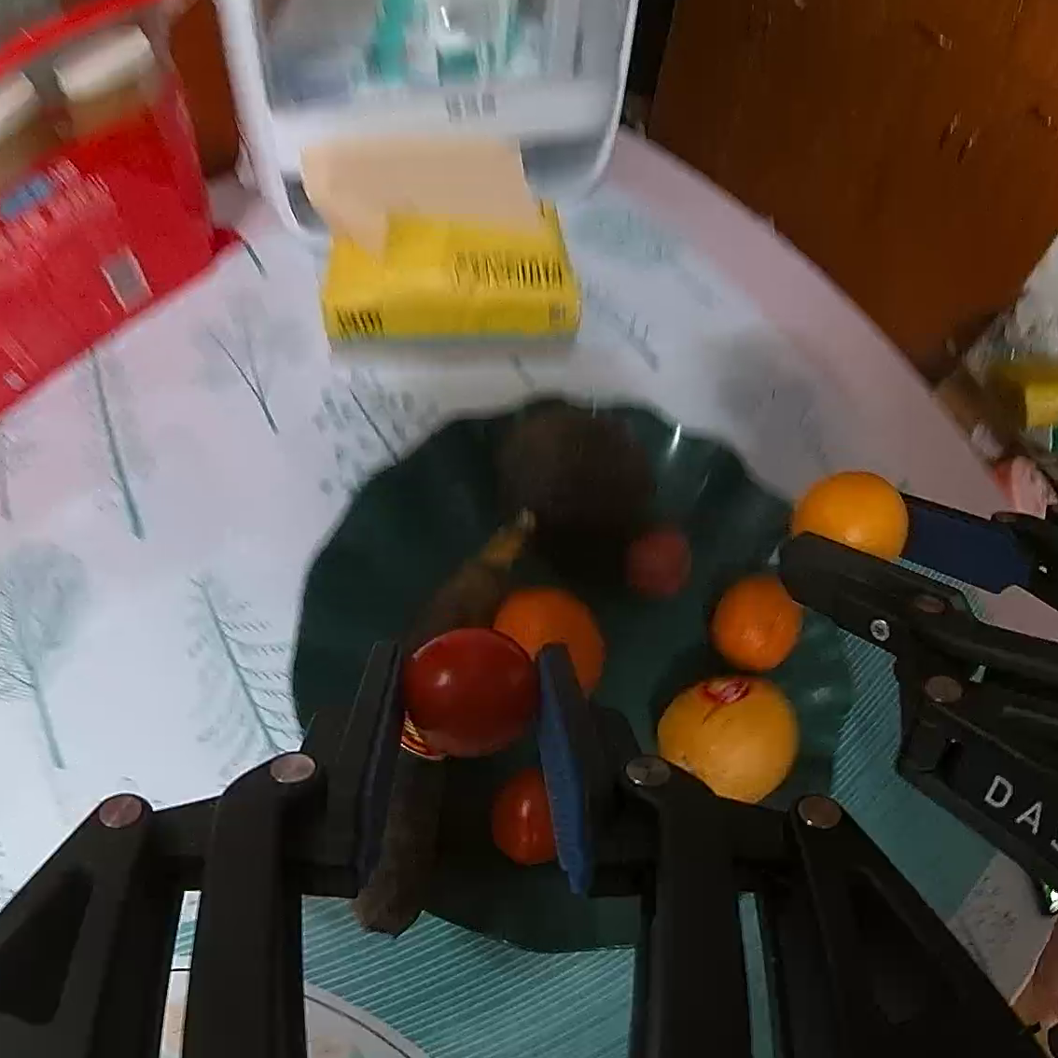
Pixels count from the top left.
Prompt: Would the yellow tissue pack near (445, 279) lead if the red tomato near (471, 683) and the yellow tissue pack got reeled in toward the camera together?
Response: no

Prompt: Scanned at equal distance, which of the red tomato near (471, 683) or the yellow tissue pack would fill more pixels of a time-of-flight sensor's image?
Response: the yellow tissue pack

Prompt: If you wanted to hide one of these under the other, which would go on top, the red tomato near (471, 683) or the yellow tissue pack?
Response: the yellow tissue pack

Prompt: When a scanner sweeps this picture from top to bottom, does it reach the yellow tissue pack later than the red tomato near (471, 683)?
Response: no

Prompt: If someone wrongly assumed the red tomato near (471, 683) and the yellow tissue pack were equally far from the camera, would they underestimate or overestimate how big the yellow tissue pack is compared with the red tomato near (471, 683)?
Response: underestimate

